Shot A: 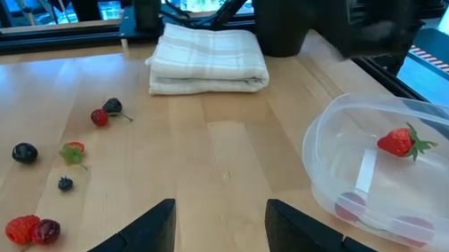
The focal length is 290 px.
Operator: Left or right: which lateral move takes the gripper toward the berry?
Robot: left
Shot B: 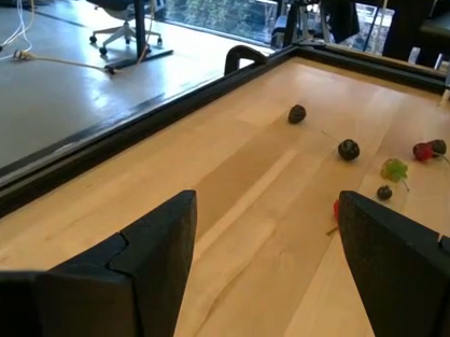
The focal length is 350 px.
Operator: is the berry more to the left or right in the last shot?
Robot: right
